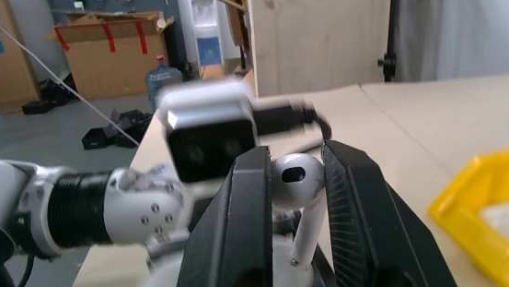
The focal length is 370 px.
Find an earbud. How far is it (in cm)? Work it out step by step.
Pixel: (296, 173)
Edge pixels: (297, 153), (297, 208)
Size in the image = 208 - 153 = 55 px
Actual size ≈ 1.5 cm
Distance from the camera = focal length * actual size / size in the image = 370 * 1.5 / 55 = 10.1 cm
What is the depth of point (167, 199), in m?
0.26
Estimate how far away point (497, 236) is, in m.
0.27
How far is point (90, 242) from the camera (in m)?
0.27
